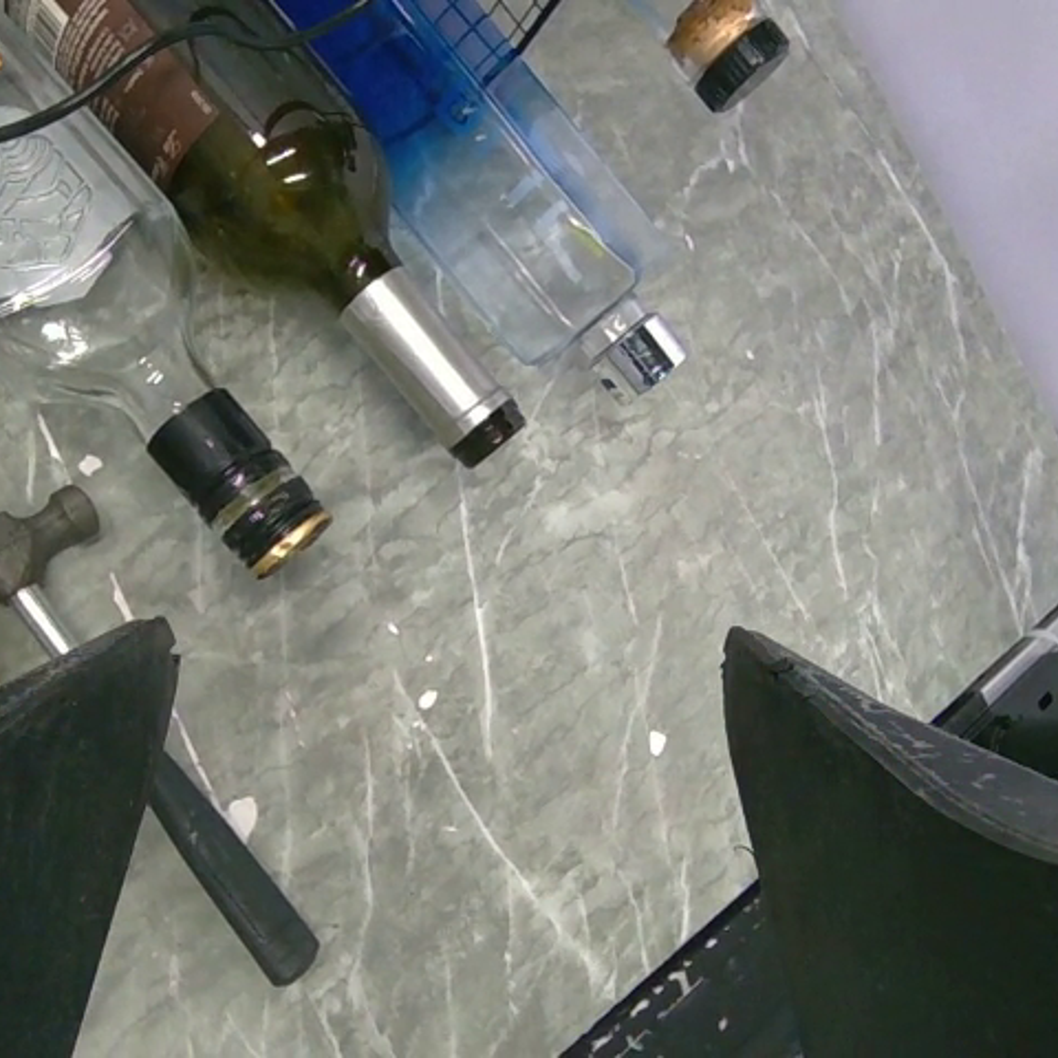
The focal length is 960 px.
Cropping away the half of the image with the black cap at (217, 457), which half would be kept, right or left?
Answer:
Right.
Taking the top-left corner as the origin, which would have the maximum y pixel coordinate, the black cap at (217, 457) or the black handle?
Answer:
The black handle.
Counting pixel columns from the left edge, does the black handle come before the middle column?
Answer:
Yes.
